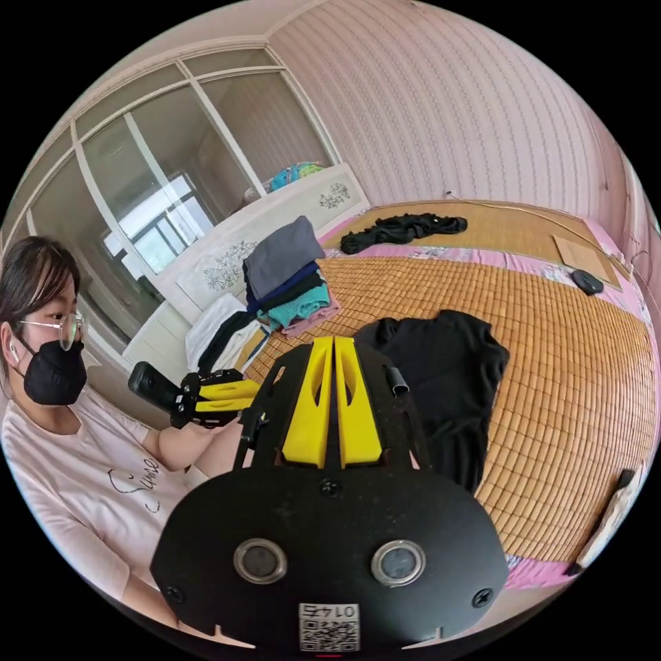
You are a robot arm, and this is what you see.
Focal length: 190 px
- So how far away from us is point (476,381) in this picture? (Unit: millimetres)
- Approx. 349 millimetres
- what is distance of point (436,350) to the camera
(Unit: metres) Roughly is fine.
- Approx. 0.46 metres
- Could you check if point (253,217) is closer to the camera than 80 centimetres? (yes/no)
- No
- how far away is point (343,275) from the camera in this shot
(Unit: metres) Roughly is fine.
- Approx. 0.90 metres
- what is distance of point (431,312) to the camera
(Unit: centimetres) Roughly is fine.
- Approx. 54 centimetres
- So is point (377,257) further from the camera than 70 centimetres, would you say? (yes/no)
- Yes
